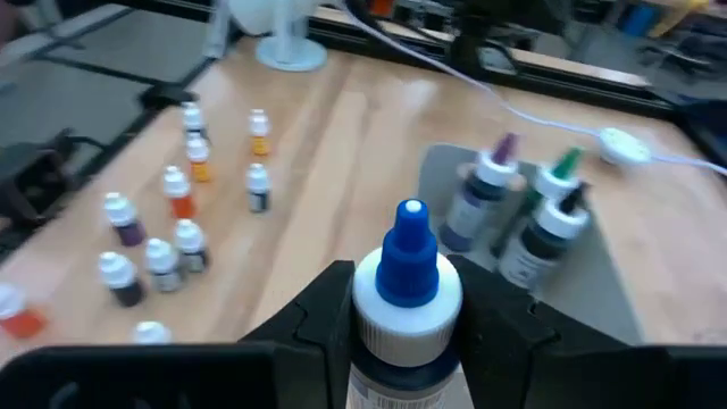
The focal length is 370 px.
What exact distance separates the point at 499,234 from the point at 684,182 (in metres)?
0.339

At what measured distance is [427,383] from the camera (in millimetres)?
87

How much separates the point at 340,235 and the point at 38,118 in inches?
72.75

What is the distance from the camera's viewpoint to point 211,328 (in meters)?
0.256

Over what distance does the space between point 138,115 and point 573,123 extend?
58.0 cm

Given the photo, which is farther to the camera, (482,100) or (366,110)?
(482,100)

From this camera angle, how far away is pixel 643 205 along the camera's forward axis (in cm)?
43.3

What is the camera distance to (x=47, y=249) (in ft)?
0.915

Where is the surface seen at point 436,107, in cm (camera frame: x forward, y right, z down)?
(52.0, 10.1, -14.0)

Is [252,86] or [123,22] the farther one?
[123,22]

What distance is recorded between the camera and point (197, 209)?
0.327 m

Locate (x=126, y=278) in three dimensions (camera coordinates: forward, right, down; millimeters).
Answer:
(241, -157, 48)

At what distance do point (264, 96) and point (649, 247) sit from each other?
47.4 cm

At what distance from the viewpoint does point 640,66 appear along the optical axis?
280.5cm

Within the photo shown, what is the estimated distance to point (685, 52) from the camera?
297.0cm

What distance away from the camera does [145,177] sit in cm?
34.4

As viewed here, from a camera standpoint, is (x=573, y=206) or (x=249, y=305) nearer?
(x=573, y=206)
